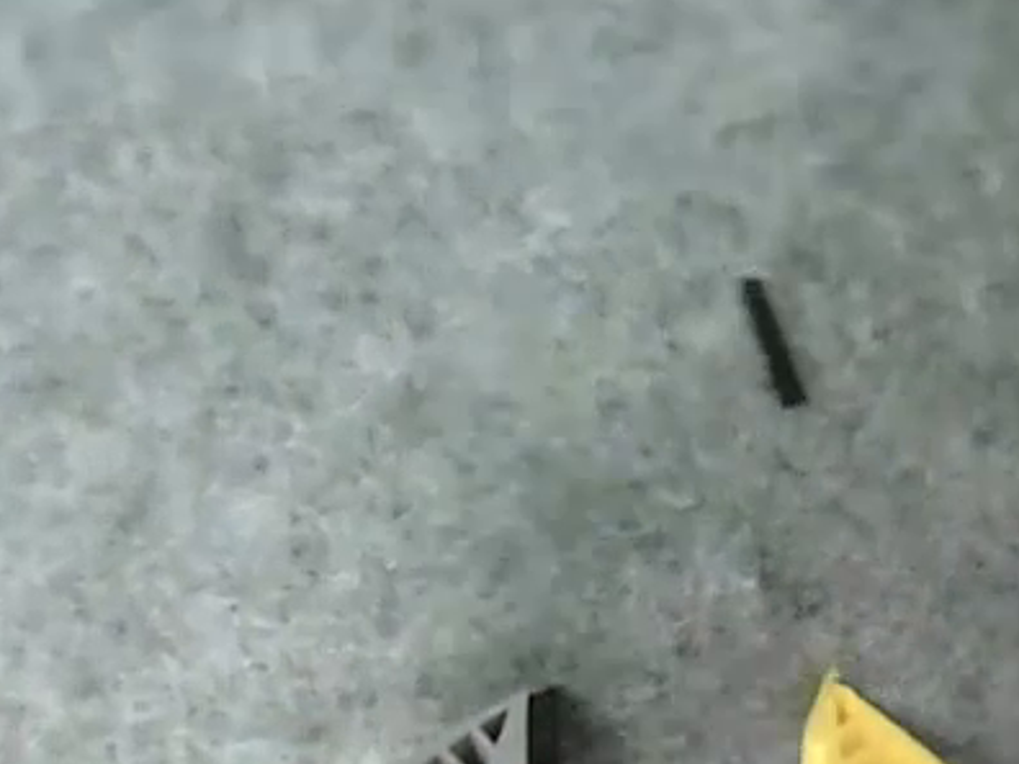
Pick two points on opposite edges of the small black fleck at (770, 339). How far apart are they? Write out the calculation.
Physical span ≈ 1.2 cm
Endpoints: (750, 277), (793, 406)
Span in pixels = √((793 - 750)² + (406 - 277)²) = 136 px
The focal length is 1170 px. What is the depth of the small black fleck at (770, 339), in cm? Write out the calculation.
Depth = focal length · physical span / span in pixels = 1170 · 1.2 / 136 = 10.3 cm
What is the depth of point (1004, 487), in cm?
11.1
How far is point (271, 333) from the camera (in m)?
0.108
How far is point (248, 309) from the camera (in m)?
0.107
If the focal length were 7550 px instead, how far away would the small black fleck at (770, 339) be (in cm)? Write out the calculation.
Depth = focal length · physical span / span in pixels = 7550 · 1.2 / 136 = 66.6 cm
